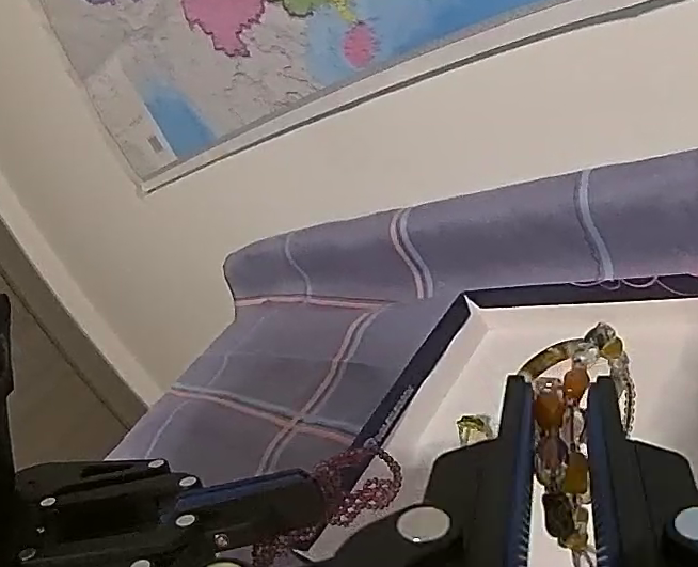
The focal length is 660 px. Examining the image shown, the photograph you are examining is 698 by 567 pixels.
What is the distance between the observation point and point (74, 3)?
2.253 feet

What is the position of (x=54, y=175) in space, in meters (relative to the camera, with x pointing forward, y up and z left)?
(1.120, 0.179, 0.558)

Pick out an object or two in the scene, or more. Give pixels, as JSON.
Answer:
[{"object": "necklace", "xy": [561, 468]}]

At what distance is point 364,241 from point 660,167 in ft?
0.894

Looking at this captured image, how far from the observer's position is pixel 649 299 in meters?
0.299

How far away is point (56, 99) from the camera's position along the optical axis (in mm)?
899

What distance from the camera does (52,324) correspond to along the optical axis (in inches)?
58.40

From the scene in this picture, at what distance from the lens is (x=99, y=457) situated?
1525 mm

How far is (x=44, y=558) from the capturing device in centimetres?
18.9

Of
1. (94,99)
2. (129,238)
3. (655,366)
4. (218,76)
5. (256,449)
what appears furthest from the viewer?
(129,238)

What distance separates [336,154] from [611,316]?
0.299m

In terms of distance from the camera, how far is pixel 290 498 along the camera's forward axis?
223 mm

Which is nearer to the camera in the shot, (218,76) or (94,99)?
(218,76)

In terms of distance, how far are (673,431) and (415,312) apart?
23.5 cm

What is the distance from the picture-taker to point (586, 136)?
378 millimetres

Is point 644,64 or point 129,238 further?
point 129,238

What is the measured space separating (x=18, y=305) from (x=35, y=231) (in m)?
0.176

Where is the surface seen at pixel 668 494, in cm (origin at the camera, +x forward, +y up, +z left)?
(8.1, -3.1, -4.3)
